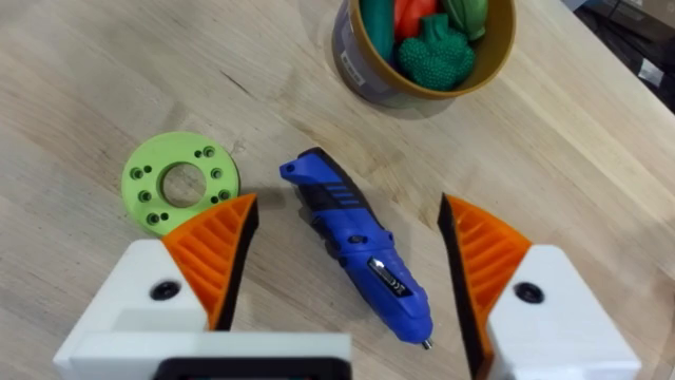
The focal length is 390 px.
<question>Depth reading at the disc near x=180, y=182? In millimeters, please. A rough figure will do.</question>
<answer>323 mm</answer>
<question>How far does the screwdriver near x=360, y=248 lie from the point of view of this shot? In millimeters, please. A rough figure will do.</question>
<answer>312 mm</answer>
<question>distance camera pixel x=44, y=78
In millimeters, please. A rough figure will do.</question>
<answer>301 mm</answer>
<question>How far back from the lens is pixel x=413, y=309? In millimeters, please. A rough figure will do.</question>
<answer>322 mm</answer>
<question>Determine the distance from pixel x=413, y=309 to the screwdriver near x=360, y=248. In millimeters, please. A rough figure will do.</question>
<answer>70 mm</answer>
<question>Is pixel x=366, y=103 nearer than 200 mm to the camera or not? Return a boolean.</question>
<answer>false</answer>
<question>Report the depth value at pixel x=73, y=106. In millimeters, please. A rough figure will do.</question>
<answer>306 mm</answer>
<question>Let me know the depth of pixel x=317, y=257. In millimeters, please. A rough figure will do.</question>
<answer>350 mm</answer>
